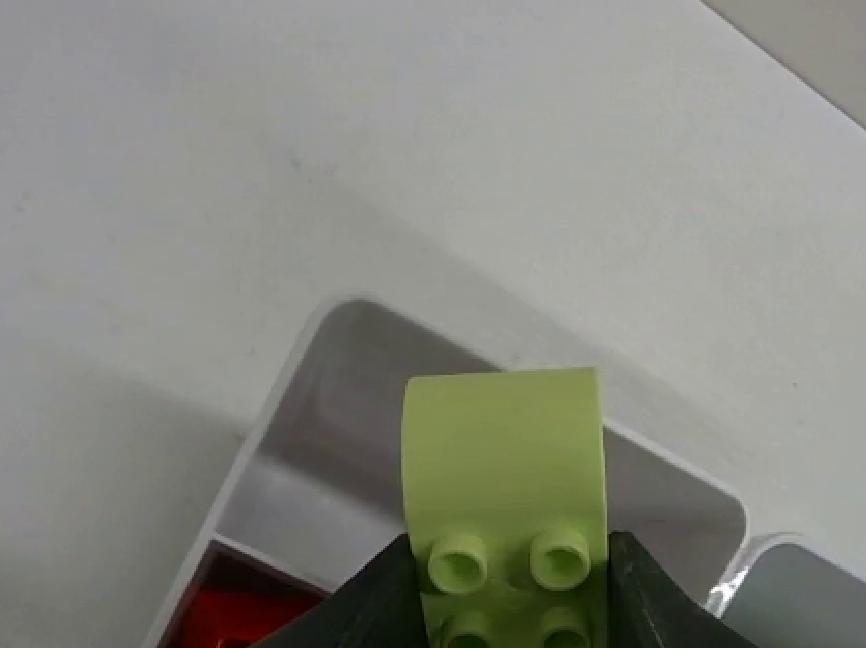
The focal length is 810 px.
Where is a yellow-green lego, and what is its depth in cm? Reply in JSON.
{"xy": [506, 481], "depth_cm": 13.0}
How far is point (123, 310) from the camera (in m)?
0.248
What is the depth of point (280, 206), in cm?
27.2
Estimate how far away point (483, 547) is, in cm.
13.1
